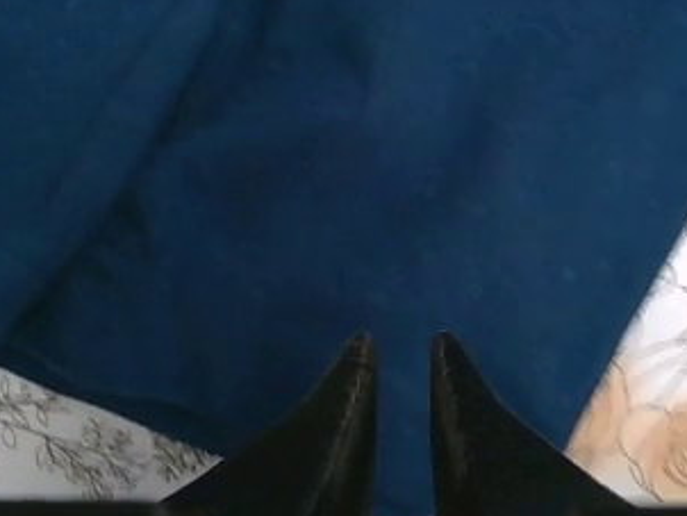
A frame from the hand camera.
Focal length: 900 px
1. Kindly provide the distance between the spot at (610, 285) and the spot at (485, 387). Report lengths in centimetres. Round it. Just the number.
9
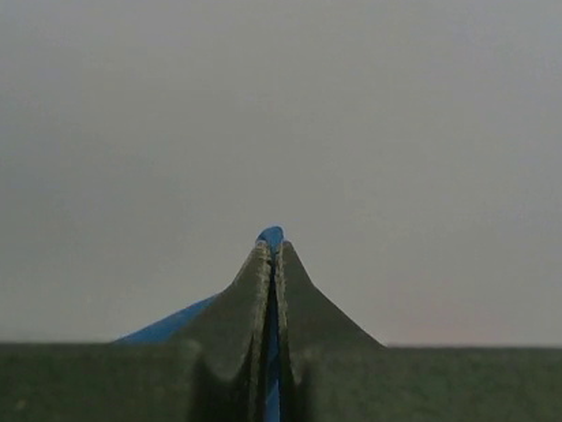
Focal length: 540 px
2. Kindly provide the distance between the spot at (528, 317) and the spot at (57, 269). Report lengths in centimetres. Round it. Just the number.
50
